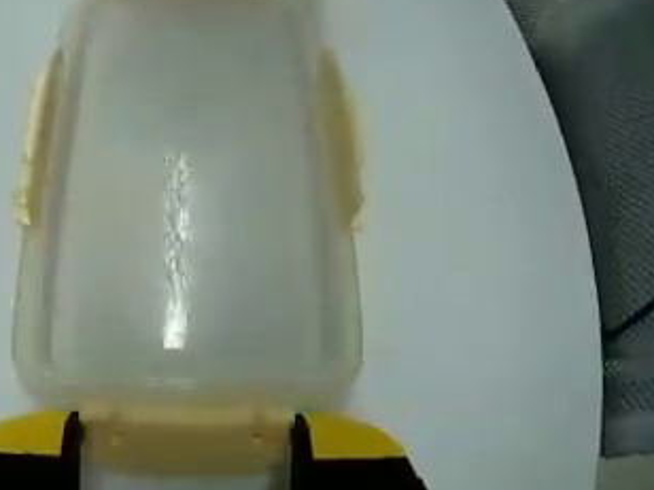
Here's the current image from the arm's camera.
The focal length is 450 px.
Seen from the camera, of the spot at pixel [22, 28] and the spot at pixel [540, 71] the further one is the spot at pixel [540, 71].
Weighing the spot at pixel [438, 353] against the spot at pixel [425, 47] for camera distance, the nearer is the spot at pixel [438, 353].
The spot at pixel [266, 26] appears at a camera distance of 18.5 cm.
The picture puts the spot at pixel [185, 138] at a depth of 15.7 cm.
The spot at pixel [187, 198] lies at roughly 15.1 cm from the camera.
